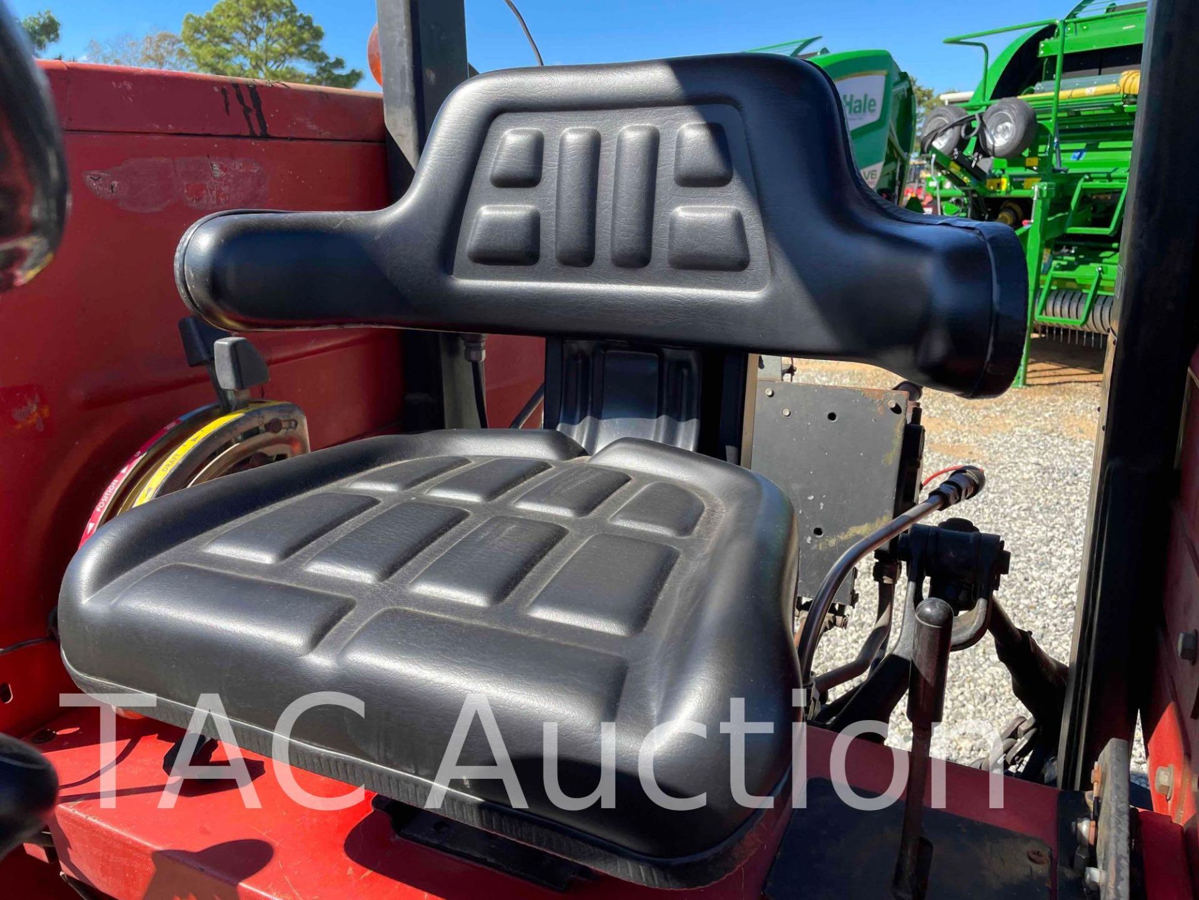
- the black tractor seat seen at (534, 509) depth estimate: 0.81 metres
- nearer the camera, the spot at pixel (992, 267) or the metal mounting plate: The spot at pixel (992, 267)
- estimated depth of the hydraulic control lever seen at (867, 545): 0.83 metres
- nearer the camera, the spot at pixel (880, 337) or the rubber lever grip seen at (929, 662): The rubber lever grip seen at (929, 662)
